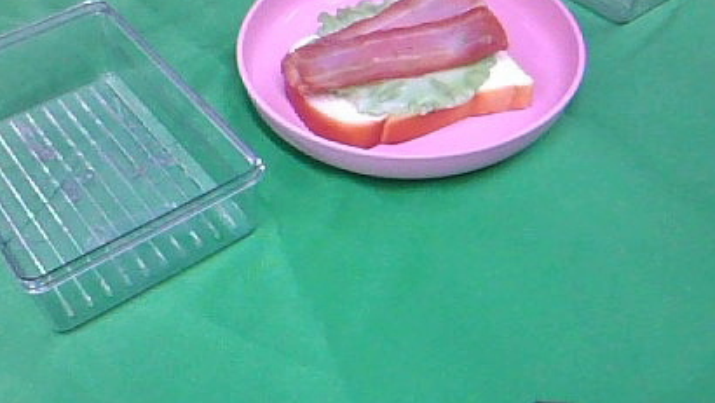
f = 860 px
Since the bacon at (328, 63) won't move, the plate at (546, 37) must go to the left in the image to meet it.
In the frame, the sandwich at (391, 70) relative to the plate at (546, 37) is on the left.
